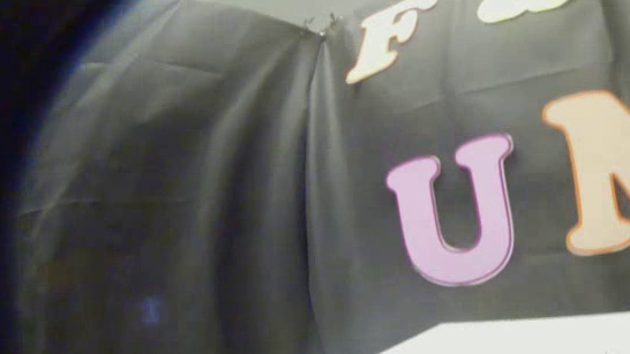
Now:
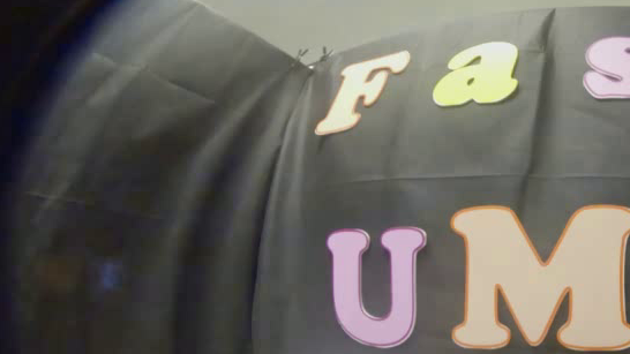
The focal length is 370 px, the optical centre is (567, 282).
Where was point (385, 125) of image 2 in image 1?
[430, 52]
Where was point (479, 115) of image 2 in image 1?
[539, 22]
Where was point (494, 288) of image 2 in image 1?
[609, 178]
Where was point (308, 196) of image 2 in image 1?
[352, 145]
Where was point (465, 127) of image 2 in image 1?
[527, 34]
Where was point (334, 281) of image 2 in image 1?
[402, 222]
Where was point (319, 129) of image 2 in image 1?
[350, 78]
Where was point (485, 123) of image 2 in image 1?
[549, 27]
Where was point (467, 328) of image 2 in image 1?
[584, 230]
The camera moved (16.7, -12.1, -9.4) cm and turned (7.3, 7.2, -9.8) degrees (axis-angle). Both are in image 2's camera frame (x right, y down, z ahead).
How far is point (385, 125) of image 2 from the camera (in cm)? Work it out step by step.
Match in image 1: (430, 52)
Lens distortion: too large to triangulate
Depth ≈ 79.0 cm
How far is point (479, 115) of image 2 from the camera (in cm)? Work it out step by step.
Match in image 1: (539, 22)
Lens distortion: too large to triangulate
Depth ≈ 75.7 cm
